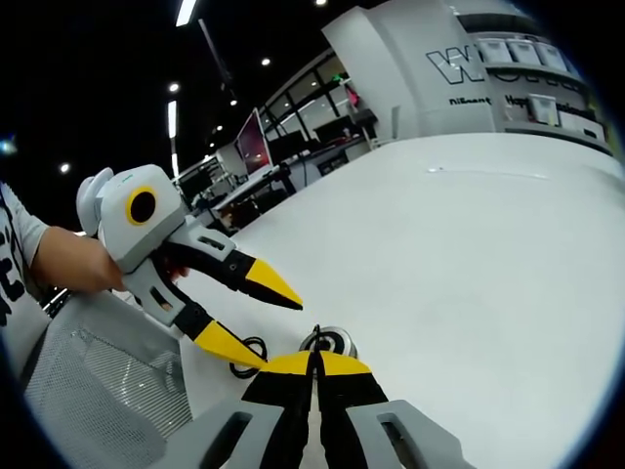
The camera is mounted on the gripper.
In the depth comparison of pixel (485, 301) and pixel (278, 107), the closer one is pixel (485, 301).
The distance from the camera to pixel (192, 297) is 0.354 m.
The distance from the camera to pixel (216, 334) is 0.114 m.
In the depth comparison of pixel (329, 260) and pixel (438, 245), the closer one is pixel (438, 245).
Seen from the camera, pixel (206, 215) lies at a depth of 3.229 m.
